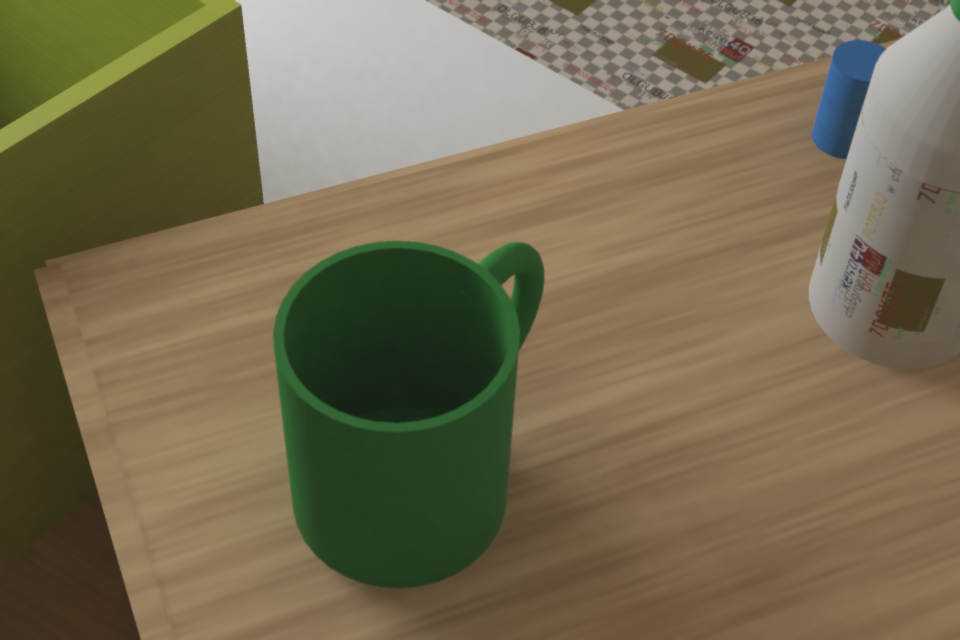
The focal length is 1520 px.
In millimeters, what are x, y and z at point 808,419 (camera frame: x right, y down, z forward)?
(113, 34, 522)

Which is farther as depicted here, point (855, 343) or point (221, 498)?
point (855, 343)

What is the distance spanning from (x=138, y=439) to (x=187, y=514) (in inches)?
1.39

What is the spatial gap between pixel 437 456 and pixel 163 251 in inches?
7.33

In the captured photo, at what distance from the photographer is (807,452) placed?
513 mm

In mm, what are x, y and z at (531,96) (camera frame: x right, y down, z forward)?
(31, -132, 898)

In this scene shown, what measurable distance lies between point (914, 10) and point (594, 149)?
6.160ft

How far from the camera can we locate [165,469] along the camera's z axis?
19.73 inches

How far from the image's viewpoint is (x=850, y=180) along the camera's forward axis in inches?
19.83

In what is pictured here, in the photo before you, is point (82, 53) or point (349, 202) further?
point (82, 53)

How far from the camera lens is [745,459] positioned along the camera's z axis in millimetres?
511

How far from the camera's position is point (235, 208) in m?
0.673

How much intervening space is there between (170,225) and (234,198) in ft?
0.120

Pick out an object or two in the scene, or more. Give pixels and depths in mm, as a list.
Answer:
- mug (401, 367): 498 mm

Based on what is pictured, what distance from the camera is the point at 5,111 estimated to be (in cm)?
81.3

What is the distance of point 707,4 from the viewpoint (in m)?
2.322

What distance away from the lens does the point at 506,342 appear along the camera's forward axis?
17.46 inches

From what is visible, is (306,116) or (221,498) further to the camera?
(306,116)
